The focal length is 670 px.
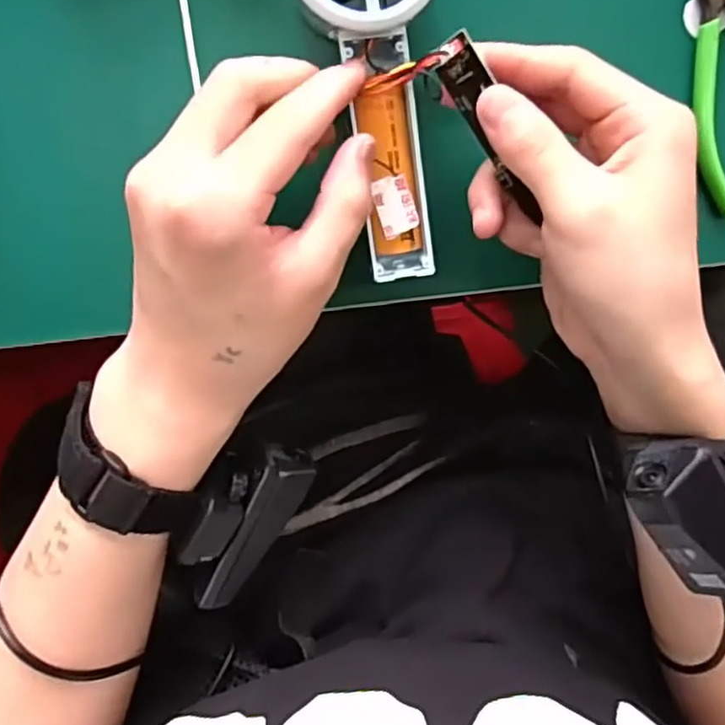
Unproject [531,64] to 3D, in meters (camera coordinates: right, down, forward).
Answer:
(0.061, -0.108, 0.229)

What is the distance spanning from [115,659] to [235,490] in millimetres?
97

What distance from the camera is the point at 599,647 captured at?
1.119 ft

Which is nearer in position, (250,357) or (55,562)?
(250,357)

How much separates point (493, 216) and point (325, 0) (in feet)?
0.317

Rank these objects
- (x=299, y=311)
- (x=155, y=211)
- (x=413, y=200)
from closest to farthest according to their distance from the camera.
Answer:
1. (x=155, y=211)
2. (x=299, y=311)
3. (x=413, y=200)

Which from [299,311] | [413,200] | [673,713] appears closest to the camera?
[299,311]

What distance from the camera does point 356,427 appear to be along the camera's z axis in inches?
15.39

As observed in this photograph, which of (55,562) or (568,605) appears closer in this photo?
(55,562)

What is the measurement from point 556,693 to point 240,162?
24.8 cm

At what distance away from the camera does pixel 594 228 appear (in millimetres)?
214

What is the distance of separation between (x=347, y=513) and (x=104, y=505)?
13.9 centimetres

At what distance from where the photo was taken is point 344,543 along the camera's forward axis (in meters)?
0.359

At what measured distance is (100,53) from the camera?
11.37 inches

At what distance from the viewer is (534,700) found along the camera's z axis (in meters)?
0.284

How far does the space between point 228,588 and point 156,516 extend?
0.049 metres

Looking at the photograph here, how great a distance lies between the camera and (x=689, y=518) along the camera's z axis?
0.737 feet

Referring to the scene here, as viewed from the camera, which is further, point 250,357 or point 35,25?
point 35,25

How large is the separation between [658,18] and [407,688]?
1.031 feet

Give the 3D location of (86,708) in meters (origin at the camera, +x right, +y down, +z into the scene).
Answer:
(-0.117, 0.148, 0.308)

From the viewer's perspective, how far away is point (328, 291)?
0.246 meters

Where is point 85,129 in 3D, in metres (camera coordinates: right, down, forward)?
(-0.120, -0.103, 0.299)

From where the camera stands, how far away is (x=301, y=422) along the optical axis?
384 millimetres
